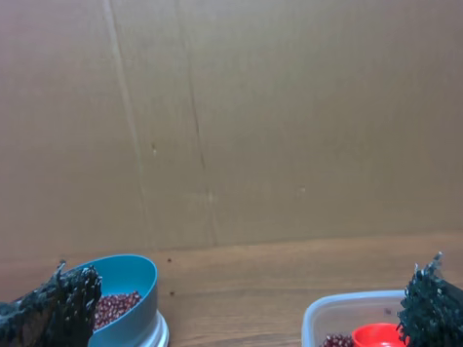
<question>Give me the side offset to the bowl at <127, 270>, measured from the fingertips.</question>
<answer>It comes to 193 millimeters to the left.</answer>
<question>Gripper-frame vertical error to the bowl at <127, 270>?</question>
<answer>It's 258 millimeters down in the gripper's frame.</answer>
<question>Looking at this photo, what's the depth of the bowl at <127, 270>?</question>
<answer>Looks like 467 millimeters.</answer>
